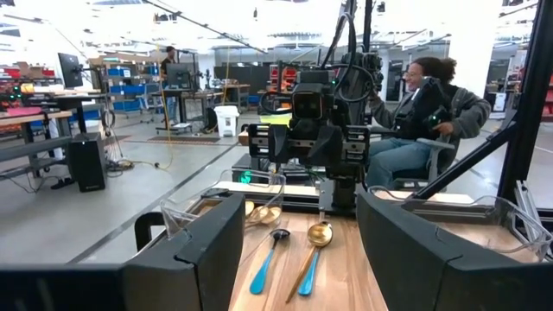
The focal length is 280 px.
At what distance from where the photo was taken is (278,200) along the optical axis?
2.425 feet

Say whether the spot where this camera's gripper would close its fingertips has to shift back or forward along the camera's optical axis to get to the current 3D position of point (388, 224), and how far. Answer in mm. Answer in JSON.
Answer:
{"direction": "back", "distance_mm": 28}

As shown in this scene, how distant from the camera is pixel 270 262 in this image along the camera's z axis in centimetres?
51.6

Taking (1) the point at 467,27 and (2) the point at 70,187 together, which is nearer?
(2) the point at 70,187

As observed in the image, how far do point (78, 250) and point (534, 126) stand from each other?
2.589 m

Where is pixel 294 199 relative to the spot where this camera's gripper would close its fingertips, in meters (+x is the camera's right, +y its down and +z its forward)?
(0.033, 0.095, 0.651)

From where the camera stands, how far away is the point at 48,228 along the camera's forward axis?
235.3cm

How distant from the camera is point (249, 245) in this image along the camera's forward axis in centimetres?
57.0

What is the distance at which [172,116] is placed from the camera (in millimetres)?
5733

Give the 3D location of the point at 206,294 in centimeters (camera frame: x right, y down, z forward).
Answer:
(-1.7, 3.2, 6.4)

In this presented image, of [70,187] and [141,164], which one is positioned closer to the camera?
[70,187]

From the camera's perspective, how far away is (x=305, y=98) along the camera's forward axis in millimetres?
422

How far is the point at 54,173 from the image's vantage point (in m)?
3.670

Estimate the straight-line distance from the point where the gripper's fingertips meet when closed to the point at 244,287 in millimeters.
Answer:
400

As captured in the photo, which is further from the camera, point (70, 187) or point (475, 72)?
point (475, 72)

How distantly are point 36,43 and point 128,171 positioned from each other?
2996 mm

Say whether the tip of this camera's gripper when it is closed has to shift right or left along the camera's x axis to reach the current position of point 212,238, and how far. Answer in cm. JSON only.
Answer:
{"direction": "left", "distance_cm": 2.6}

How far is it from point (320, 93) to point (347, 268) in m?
0.311

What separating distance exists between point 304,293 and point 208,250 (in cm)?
42.0

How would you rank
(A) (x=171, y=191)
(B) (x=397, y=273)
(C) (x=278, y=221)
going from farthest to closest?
1. (A) (x=171, y=191)
2. (C) (x=278, y=221)
3. (B) (x=397, y=273)

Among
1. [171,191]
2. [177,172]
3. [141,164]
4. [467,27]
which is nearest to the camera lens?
[171,191]

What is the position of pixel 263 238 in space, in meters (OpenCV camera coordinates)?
(-0.031, 0.172, 0.594)

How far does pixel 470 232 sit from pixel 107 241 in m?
2.365

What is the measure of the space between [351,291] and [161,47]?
19.172ft

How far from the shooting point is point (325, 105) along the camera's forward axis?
16.96 inches

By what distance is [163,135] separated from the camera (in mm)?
5513

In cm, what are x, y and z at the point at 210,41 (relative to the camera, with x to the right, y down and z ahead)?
(-128.8, -221.2, 528.1)
